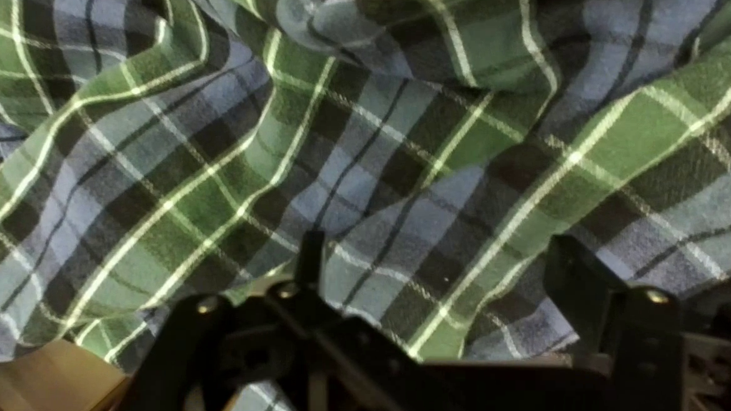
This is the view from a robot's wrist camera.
Question: Find which of the point at (x=438, y=354) and the point at (x=587, y=146) lies farther from the camera.
(A) the point at (x=438, y=354)
(B) the point at (x=587, y=146)
Answer: A

Question: Find which of the point at (x=443, y=7) and the point at (x=13, y=179) lies farther from the camera.
(A) the point at (x=13, y=179)
(B) the point at (x=443, y=7)
Answer: A

Question: Find which of the point at (x=114, y=48) and the point at (x=658, y=282) lies farther from the camera.
(A) the point at (x=114, y=48)
(B) the point at (x=658, y=282)
Answer: A

Question: The point at (x=5, y=345) is how far from the camera?
(A) 5.2cm
(B) 11.4cm
(C) 24.8cm
(D) 54.3cm
Answer: C

Question: How much is the distance from the point at (x=13, y=179) to the point at (x=114, y=48)?
(A) 14.8cm
(B) 9.5cm
(C) 23.2cm
(D) 36.2cm
Answer: B

Question: The point at (x=5, y=345) is how far from the point at (x=438, y=354)?
(A) 16.7cm
(B) 23.4cm
Answer: B

Question: Please compute the straight-line distance between the point at (x=443, y=7) and the point at (x=587, y=146).
(A) 3.4cm
(B) 1.7cm
(C) 13.5cm
(D) 6.8cm
Answer: D

